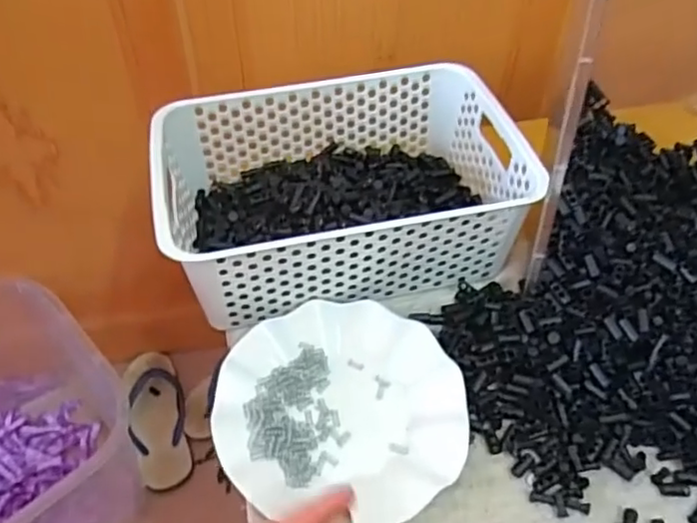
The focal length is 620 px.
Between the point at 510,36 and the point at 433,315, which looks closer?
the point at 433,315

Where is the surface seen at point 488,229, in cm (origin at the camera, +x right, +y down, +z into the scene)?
(11.3, -2.6, 50.4)

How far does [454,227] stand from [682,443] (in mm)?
230

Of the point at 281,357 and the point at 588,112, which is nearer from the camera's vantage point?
the point at 281,357

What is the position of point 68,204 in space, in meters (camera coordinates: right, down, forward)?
(-0.365, -0.075, 0.803)

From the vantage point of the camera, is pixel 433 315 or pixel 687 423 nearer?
pixel 687 423

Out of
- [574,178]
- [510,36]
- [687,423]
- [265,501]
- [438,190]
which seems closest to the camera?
[265,501]

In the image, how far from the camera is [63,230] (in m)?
0.843

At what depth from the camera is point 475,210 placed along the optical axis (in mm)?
488

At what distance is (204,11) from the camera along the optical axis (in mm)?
642

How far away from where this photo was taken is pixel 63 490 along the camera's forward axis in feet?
2.378

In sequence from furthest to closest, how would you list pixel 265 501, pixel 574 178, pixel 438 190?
pixel 438 190 > pixel 574 178 > pixel 265 501

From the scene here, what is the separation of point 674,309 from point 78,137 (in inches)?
25.53

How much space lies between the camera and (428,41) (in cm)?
71.7

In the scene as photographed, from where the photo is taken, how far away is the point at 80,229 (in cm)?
84.9

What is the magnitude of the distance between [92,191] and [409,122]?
42.7 centimetres

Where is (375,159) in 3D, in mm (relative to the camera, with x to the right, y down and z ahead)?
(28, -106, 638)

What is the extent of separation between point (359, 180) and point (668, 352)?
0.295 m

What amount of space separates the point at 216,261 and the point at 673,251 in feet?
1.171

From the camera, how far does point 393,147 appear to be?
657 millimetres

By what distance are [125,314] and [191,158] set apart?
483 mm

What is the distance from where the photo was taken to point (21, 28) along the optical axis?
2.041 ft

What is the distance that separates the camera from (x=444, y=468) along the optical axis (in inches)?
17.30
